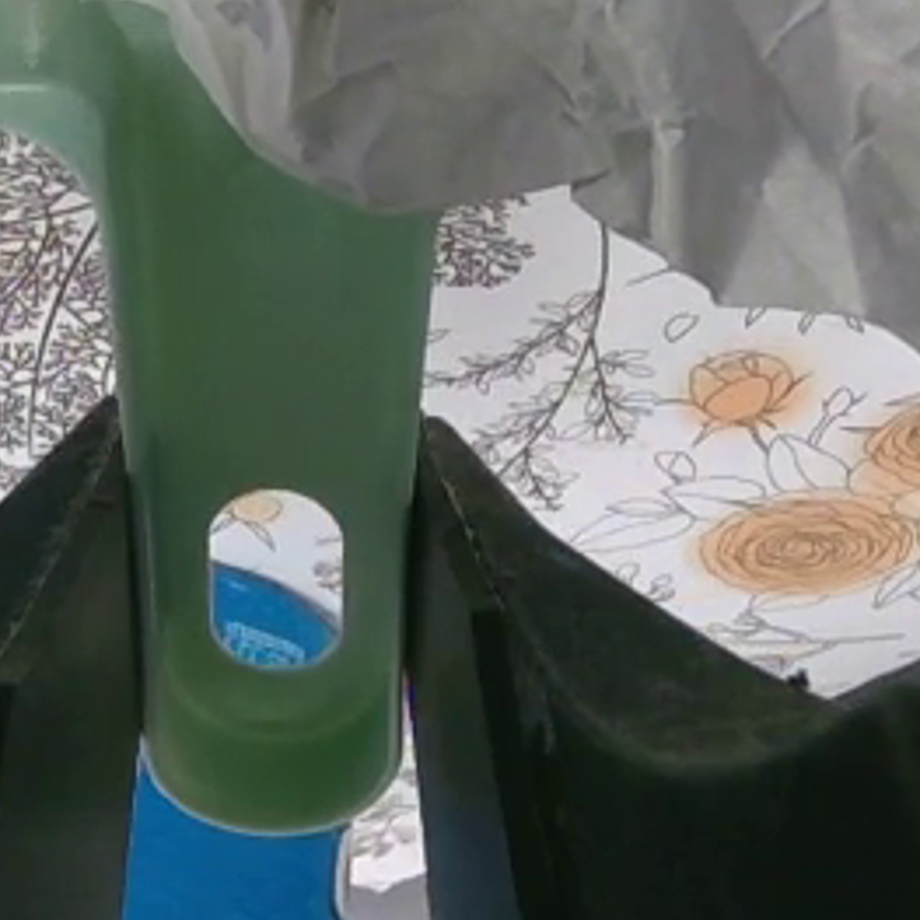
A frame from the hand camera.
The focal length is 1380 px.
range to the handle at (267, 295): 111mm.
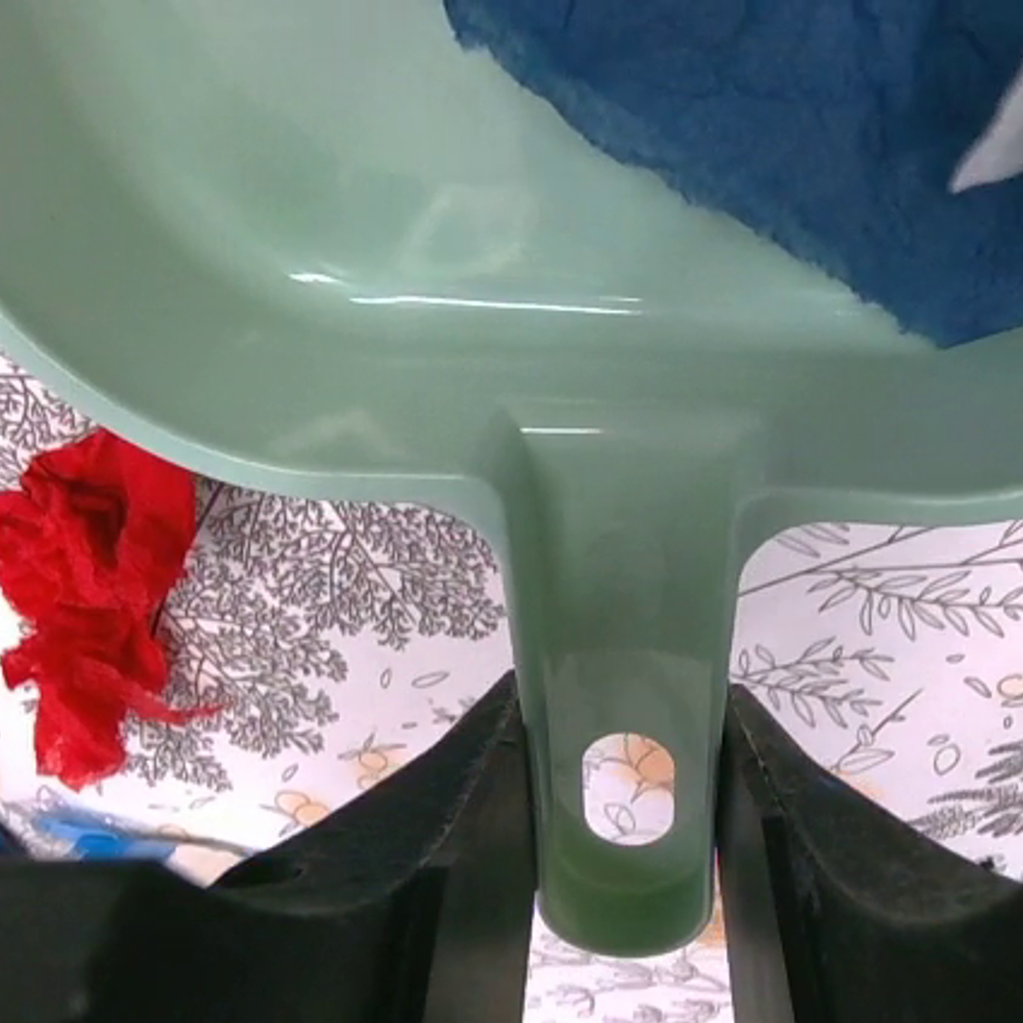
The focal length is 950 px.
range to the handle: 106mm.
